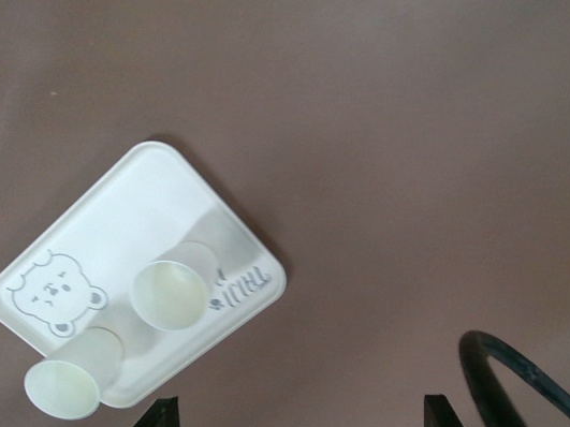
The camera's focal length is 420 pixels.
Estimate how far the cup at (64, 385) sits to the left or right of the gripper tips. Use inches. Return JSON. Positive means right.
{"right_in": -10.2}
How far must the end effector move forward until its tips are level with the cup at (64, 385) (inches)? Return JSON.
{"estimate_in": 9.9}
